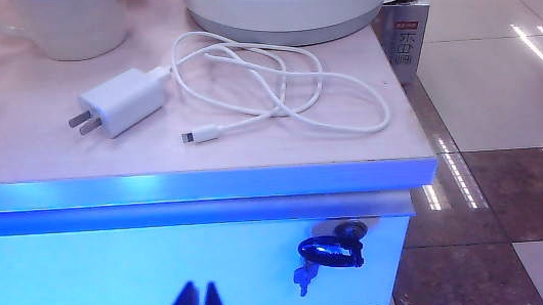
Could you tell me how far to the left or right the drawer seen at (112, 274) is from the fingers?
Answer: left 98 mm
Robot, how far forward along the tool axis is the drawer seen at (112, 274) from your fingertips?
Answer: 180 mm
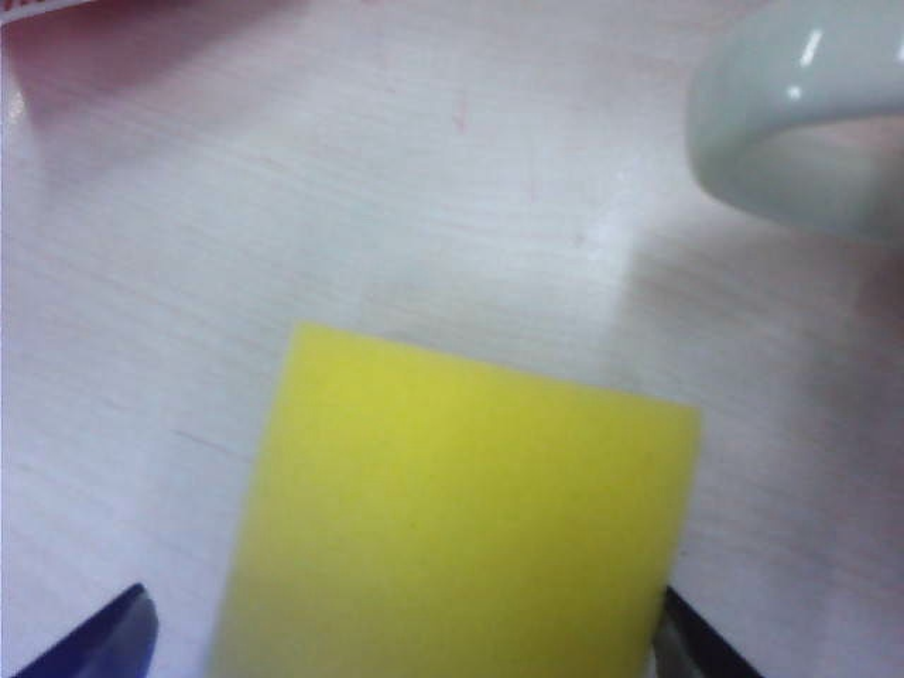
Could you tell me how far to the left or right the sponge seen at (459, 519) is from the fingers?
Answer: right 9 mm
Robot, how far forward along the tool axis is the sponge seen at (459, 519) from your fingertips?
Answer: 12 mm
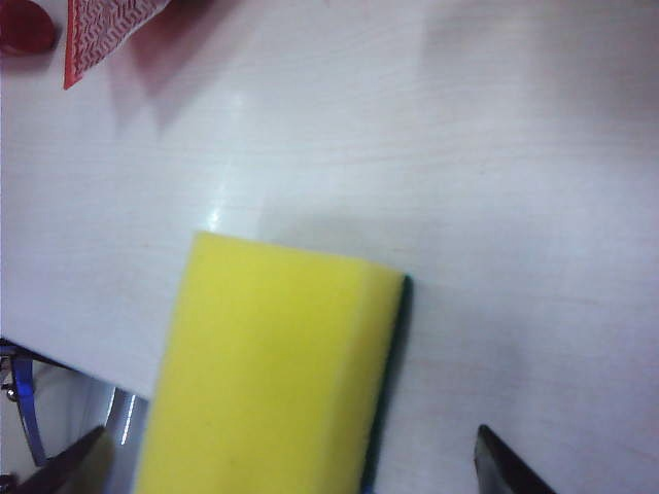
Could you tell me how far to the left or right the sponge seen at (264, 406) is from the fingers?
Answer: left 11 mm
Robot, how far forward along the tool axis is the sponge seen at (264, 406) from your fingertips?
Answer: 22 mm
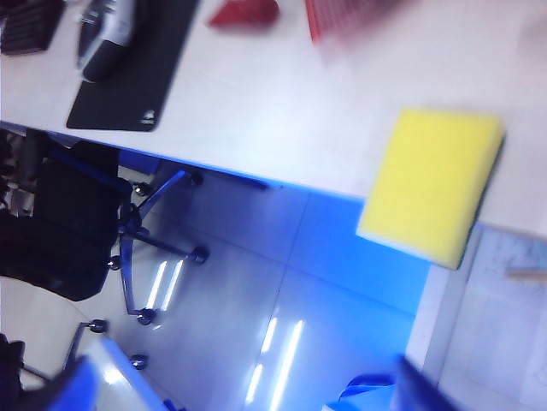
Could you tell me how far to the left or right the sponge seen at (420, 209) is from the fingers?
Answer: right 102 mm
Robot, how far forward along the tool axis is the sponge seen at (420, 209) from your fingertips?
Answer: 163 mm
